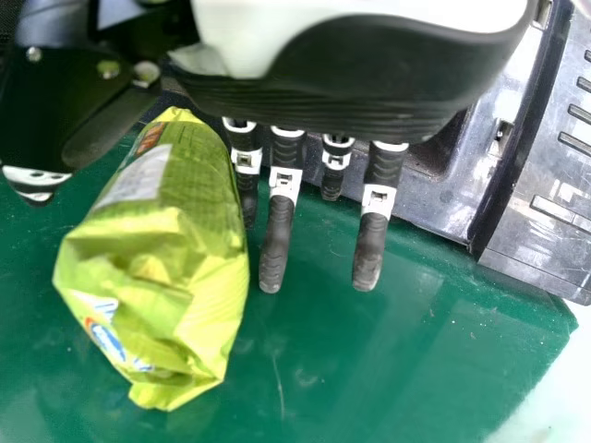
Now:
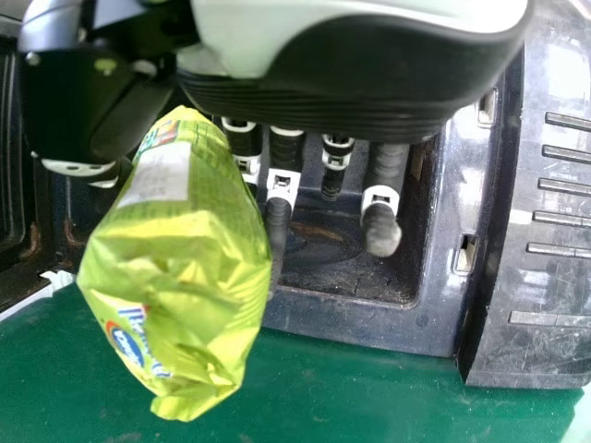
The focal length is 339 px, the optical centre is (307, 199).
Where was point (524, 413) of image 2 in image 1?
[528, 310]
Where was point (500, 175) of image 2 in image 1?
[542, 71]
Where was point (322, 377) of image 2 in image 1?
[342, 226]
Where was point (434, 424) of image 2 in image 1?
[446, 288]
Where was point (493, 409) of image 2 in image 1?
[499, 297]
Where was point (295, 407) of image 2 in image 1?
[314, 240]
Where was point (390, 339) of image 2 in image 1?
[412, 207]
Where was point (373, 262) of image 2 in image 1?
hidden
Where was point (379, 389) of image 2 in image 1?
[395, 248]
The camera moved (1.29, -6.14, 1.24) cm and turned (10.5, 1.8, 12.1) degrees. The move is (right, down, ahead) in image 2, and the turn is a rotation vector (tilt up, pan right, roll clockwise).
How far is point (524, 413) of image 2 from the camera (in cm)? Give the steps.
Same point in image 1: (528, 310)
Lens distortion: too large to triangulate
Estimated depth ≈ 15.2 cm
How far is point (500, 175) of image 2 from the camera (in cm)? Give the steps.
Same point in image 1: (542, 71)
Lens distortion: too large to triangulate
Estimated depth ≈ 17.2 cm
